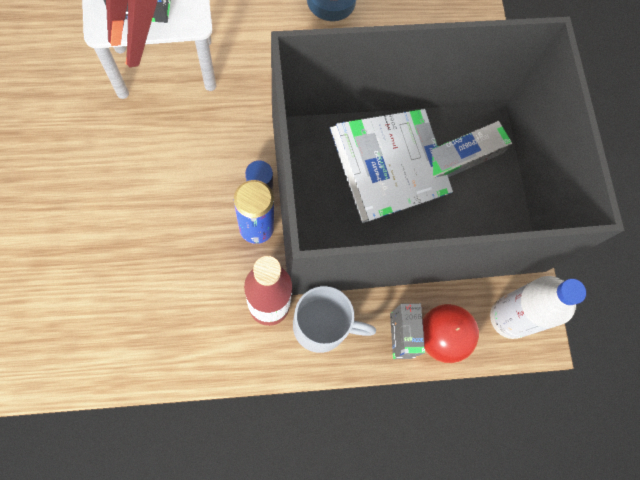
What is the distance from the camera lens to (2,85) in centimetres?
95.8

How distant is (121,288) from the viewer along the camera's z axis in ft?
2.894

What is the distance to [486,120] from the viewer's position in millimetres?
998

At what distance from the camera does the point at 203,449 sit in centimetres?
157.3

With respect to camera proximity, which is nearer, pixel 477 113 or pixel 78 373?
pixel 78 373

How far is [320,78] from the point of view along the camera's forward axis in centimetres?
87.3

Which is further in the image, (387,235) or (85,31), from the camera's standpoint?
(387,235)

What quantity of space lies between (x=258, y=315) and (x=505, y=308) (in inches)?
13.63

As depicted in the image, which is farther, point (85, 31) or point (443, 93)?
point (443, 93)

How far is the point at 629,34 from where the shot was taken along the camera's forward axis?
2032mm

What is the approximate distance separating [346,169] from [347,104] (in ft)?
0.590

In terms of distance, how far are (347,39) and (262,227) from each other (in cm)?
27.6

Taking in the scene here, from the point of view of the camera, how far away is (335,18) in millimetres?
1023

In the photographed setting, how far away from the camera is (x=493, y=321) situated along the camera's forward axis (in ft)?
2.946

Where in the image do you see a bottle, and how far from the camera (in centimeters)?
[536, 306], 76.3 centimeters

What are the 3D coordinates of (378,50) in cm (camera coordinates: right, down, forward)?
(8.0, -25.8, 81.9)

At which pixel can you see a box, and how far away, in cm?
(407, 331), 80.8 cm

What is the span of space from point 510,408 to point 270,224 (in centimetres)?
111.0

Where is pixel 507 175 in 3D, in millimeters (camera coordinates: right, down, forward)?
(303, -104, 973)
